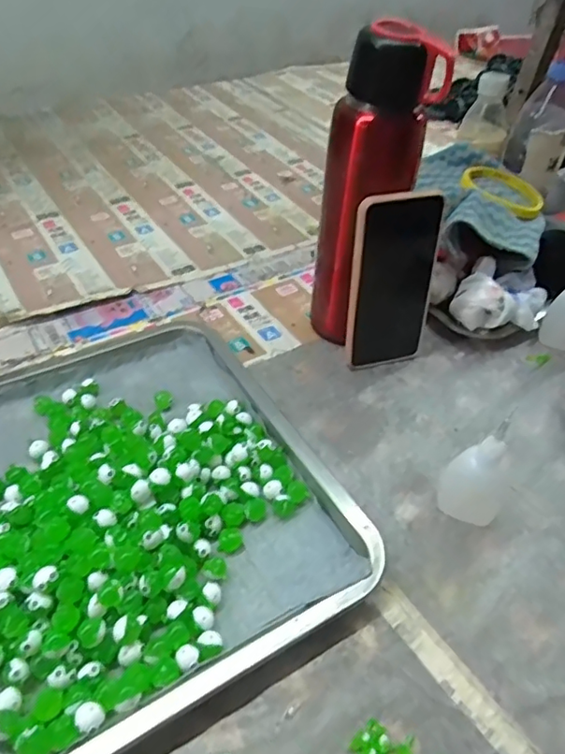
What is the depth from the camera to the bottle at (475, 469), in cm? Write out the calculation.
Edges: (513, 411), (445, 514)
Real size across the view ≈ 8.7 cm
Apparent size = √((513 - 445)² + (514 - 411)²) = 123 px
Focal length ≈ 550 px
Distance from the camera = focal length · real size / apparent size = 550 · 8.7 / 123 = 38.9 cm
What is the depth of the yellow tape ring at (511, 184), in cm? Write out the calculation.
Edges: (465, 169), (542, 210)
Real size across the view ≈ 9.9 cm
Apparent size = √((542 - 465)² + (210 - 169)²) = 87 px
Distance from the camera = focal length · real size / apparent size = 550 · 9.9 / 87 = 62.6 cm
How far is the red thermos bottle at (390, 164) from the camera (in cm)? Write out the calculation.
Edges: (415, 24), (318, 335)
Real size across the view ≈ 28.1 cm
Apparent size = √((415 - 318)² + (335 - 24)²) = 326 px
Distance from the camera = focal length · real size / apparent size = 550 · 28.1 / 326 = 47.4 cm
